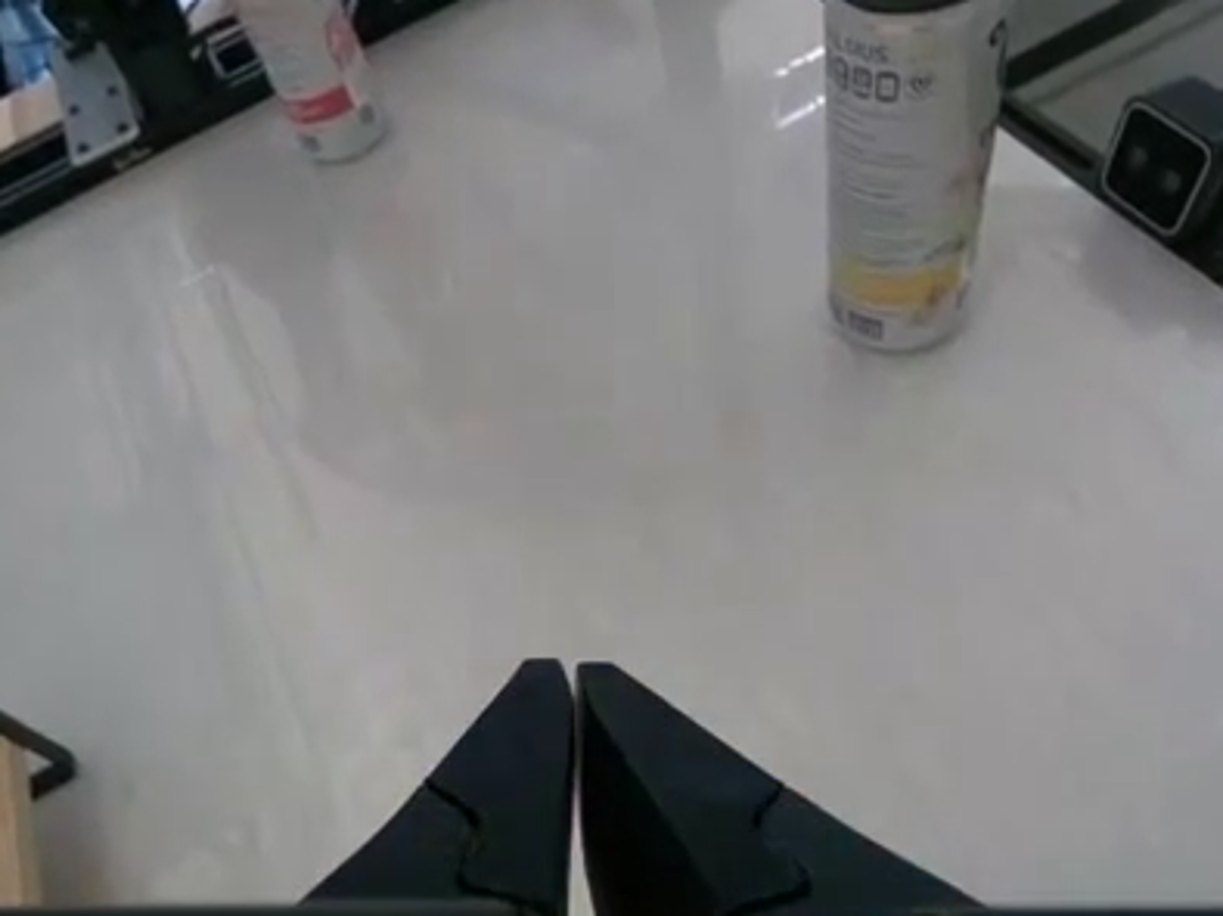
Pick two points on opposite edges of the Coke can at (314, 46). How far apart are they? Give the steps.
Actual size ≈ 5.4 cm
Edges: (267, 70), (353, 27)
Size in the image = √((353 − 267)² + (70 − 27)²) = 96 px
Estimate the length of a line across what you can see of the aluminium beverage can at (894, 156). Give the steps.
Actual size ≈ 5.4 cm
Edges: (830, 156), (991, 156)
Size in the image = 991 − 830 = 161 px
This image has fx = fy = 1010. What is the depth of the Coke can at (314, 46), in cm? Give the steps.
Depth = focal length × actual size / size in the image = 1010 × 5.4 / 96 = 56.8 cm
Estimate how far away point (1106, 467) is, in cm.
37.9
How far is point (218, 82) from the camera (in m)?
0.676
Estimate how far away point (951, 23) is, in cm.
30.3
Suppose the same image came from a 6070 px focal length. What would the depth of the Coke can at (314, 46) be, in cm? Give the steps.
Depth = focal length × actual size / size in the image = 6070 × 5.4 / 96 = 341.4 cm
